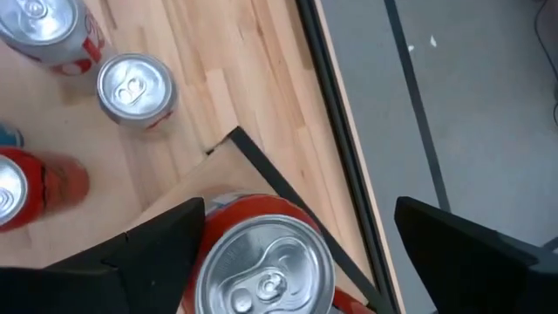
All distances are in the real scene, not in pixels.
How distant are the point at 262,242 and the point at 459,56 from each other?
81.20 inches

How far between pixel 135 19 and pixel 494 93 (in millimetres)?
2131

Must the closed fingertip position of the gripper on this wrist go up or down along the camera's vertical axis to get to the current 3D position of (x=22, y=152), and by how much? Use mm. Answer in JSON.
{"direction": "up", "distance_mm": 23}

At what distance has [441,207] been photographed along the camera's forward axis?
1595 millimetres

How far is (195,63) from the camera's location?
36.1cm

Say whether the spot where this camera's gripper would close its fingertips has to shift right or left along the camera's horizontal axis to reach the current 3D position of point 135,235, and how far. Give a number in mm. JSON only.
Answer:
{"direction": "left", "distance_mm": 47}

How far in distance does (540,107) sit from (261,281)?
2562 millimetres

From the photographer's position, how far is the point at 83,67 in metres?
0.248

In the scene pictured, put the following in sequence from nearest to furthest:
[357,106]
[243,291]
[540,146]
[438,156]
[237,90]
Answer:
[243,291] → [237,90] → [357,106] → [438,156] → [540,146]

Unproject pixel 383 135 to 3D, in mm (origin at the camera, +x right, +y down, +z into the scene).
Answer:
(568, -122, 1501)

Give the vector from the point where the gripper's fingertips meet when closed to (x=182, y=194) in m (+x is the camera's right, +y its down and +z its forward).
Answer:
(-0.080, 0.008, 0.101)

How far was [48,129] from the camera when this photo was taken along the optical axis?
0.307 m

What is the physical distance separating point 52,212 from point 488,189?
2.101 metres

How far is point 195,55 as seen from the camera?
0.361 meters

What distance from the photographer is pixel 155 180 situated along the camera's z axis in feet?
1.116

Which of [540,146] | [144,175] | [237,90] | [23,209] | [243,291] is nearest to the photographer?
[243,291]

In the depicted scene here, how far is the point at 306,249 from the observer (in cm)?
10.0

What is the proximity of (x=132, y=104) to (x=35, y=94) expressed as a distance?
0.170 meters

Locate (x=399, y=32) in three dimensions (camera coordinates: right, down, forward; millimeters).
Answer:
(688, -701, 1566)

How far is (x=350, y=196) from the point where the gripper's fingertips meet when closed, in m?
0.335

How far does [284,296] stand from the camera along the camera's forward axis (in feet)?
0.316

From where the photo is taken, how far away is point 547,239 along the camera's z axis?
6.092 ft

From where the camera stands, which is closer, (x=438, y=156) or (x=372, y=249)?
(x=372, y=249)

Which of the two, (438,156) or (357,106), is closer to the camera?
(357,106)

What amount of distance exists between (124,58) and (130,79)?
0.019 meters

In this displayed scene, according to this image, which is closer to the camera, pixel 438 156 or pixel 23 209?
pixel 23 209

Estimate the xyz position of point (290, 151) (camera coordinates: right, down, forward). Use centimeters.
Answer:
(2.0, -1.0, 39.8)
